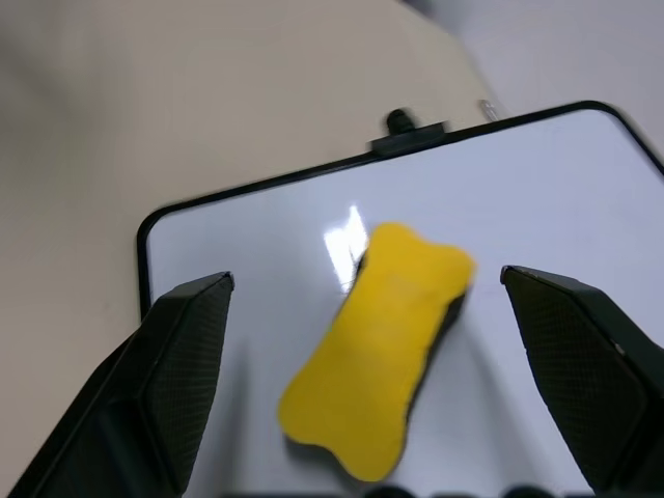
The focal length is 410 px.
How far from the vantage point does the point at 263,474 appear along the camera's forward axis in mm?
117

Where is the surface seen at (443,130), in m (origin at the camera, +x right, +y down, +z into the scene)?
(0.047, -0.048, 0.166)

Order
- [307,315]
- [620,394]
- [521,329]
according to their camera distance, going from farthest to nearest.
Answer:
[307,315] > [521,329] > [620,394]

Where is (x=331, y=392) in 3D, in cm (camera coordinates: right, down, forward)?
(0.1, 3.9, 11.1)

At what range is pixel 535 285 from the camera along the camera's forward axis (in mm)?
89

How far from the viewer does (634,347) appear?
0.212ft

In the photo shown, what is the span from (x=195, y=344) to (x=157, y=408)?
16mm

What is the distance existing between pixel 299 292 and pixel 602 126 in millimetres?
137

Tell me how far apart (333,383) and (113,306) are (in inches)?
3.16

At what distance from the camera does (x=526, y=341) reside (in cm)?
9.4

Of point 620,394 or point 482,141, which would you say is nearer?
point 620,394

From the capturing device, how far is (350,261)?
144 mm

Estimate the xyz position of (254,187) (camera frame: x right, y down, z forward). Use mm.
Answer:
(-28, -24, 158)

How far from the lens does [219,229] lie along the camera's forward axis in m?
0.151

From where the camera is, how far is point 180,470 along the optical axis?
0.069 meters

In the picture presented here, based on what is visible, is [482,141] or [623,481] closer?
[623,481]

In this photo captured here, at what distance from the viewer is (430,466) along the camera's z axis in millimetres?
115

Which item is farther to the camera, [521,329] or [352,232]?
[352,232]

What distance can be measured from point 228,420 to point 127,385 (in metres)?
0.071

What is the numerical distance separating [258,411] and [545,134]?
148mm

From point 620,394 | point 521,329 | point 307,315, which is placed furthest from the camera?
point 307,315

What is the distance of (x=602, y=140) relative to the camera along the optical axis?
15.8 centimetres
